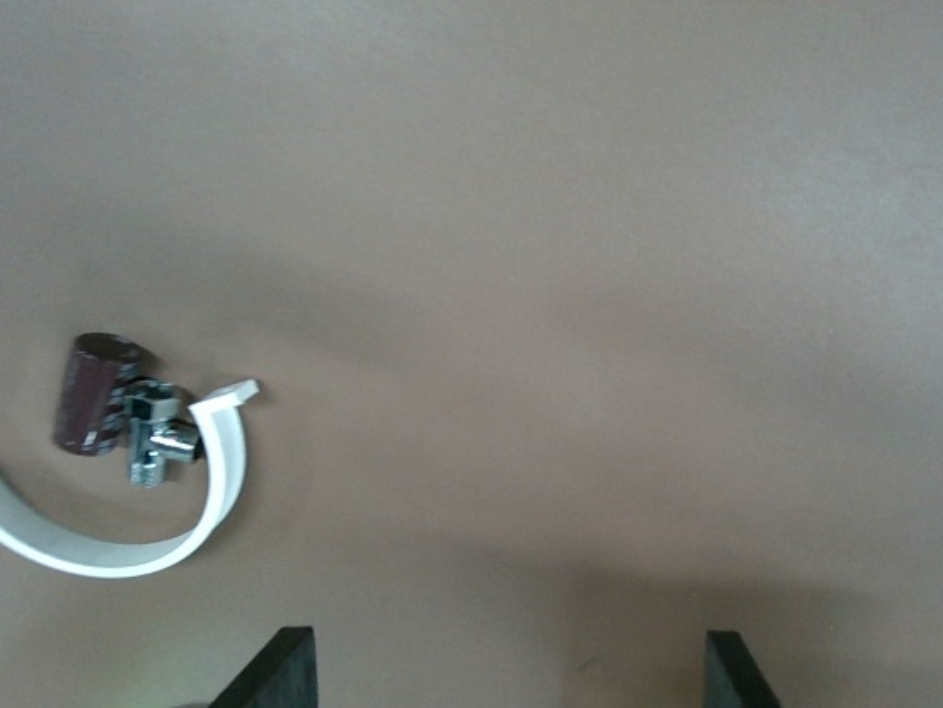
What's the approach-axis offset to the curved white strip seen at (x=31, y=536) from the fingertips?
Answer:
21.3 cm
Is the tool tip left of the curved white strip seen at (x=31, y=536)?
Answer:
No
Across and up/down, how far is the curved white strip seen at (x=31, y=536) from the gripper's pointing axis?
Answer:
29.1 cm to the left, 2.6 cm down
